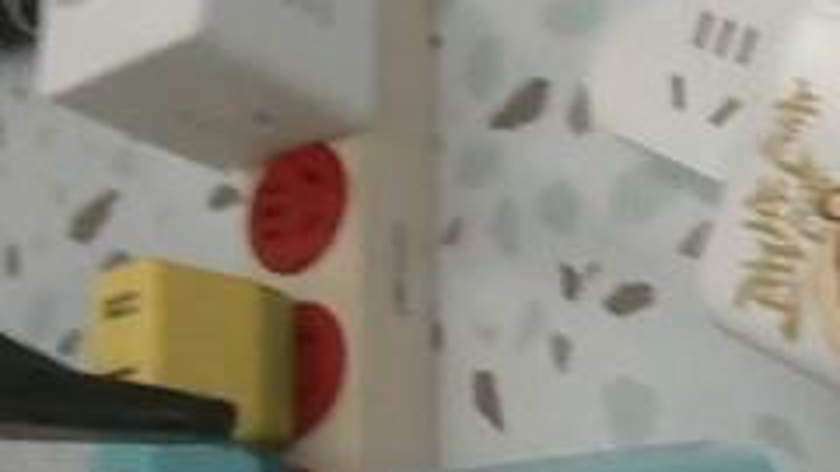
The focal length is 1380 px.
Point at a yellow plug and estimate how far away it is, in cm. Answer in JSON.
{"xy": [183, 330], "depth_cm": 32.4}
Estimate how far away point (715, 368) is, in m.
0.320
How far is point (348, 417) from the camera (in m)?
0.344
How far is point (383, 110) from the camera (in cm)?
36.6
